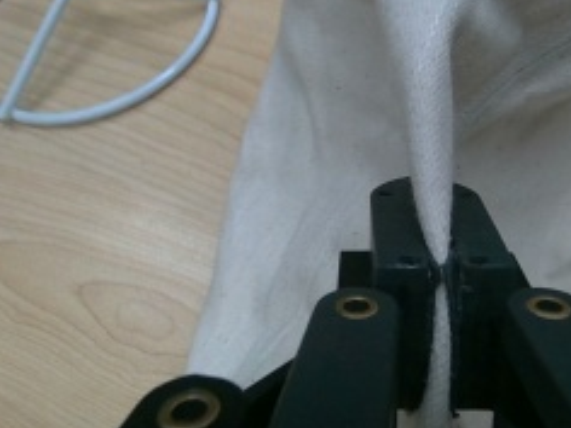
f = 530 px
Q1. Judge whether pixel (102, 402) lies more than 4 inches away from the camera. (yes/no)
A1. Yes.

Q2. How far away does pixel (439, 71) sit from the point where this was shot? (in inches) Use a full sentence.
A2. Relative to the camera, pixel (439, 71) sits at a depth of 3.5 inches.

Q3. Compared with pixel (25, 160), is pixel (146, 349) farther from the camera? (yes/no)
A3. No.

